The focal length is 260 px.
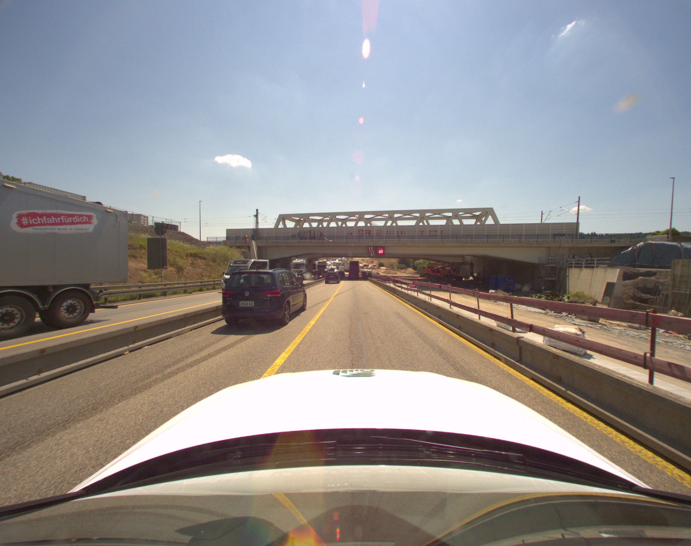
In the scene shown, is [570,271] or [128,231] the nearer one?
[128,231]

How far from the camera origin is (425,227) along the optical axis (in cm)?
5561

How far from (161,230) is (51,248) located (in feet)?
35.4

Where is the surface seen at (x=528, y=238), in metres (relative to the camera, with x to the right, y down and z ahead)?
(35.22, -6.36, 51.08)

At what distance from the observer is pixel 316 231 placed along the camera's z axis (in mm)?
61608

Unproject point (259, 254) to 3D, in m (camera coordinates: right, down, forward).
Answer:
(-18.00, -3.26, 51.38)

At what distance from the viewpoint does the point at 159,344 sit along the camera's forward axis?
18.5 ft

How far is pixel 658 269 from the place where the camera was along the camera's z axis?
31624 mm

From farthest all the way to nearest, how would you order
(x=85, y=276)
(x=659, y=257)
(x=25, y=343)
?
(x=659, y=257)
(x=85, y=276)
(x=25, y=343)

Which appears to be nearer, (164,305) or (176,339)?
(176,339)

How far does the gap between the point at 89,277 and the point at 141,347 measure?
4797 mm

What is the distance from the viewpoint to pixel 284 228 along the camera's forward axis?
63.6m

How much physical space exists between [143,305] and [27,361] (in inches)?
414

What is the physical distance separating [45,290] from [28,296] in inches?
12.2

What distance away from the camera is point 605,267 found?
109ft

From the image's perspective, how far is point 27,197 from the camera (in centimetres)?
636

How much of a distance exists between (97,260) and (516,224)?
198ft

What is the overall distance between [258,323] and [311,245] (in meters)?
42.4

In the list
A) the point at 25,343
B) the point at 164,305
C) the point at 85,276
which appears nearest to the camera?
the point at 25,343

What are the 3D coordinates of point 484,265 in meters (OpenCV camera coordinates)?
(30.87, -1.29, 59.34)

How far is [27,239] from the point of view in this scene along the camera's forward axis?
6373 millimetres

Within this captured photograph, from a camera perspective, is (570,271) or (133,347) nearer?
(133,347)

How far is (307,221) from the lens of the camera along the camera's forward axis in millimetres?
63173
